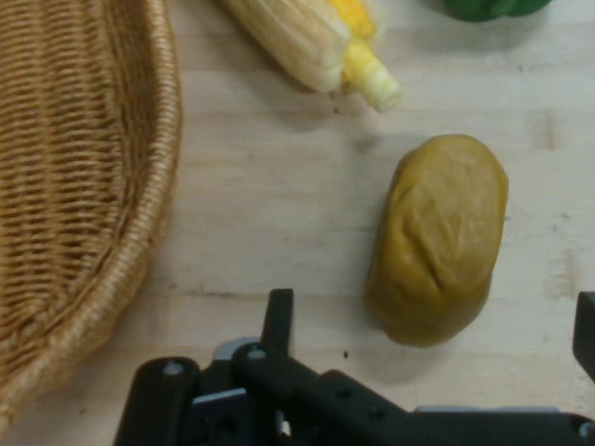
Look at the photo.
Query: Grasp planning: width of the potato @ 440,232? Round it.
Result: 0.05 m
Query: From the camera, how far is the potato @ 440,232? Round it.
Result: 0.24 m
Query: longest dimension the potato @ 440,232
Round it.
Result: 0.09 m
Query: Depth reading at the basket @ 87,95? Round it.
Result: 0.32 m
